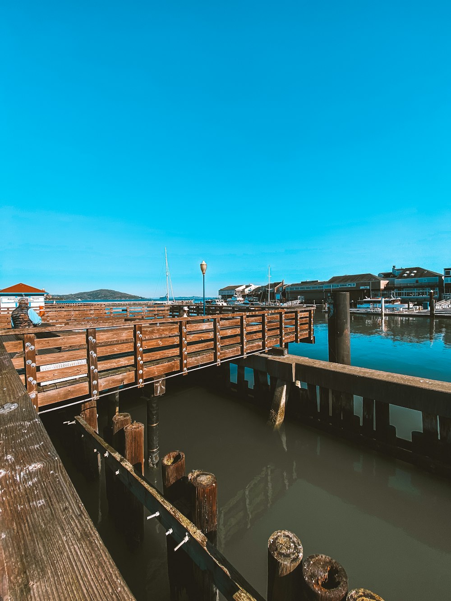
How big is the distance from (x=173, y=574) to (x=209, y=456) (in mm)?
3789

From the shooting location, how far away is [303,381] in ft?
28.1

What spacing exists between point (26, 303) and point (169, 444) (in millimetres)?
5676

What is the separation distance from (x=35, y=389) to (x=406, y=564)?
6.95 metres

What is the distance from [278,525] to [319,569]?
12.7 ft

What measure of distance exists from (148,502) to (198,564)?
983 mm

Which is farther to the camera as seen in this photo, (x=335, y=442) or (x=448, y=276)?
(x=448, y=276)

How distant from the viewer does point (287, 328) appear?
11461mm

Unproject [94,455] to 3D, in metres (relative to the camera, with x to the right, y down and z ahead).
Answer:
(-2.86, 3.40, 6.06)

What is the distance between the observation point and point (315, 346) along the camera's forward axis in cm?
2175

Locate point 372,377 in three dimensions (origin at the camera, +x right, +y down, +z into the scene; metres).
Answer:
(3.84, 2.01, 7.21)

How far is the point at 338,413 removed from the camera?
8.18 metres

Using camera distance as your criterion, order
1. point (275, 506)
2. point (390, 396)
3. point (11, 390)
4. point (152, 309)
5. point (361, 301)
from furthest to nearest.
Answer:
point (361, 301) → point (152, 309) → point (390, 396) → point (275, 506) → point (11, 390)

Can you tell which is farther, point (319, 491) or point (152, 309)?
point (152, 309)

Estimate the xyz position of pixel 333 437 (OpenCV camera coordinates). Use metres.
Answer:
(3.16, 4.01, 8.09)

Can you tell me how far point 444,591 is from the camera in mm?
4059

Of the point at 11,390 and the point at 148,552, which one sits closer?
the point at 11,390

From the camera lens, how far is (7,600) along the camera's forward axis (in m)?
0.75

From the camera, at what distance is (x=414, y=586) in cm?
416

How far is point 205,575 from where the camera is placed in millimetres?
2918

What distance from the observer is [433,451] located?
6.52 metres

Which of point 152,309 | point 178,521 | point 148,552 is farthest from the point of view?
point 152,309

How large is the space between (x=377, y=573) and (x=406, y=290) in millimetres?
76043
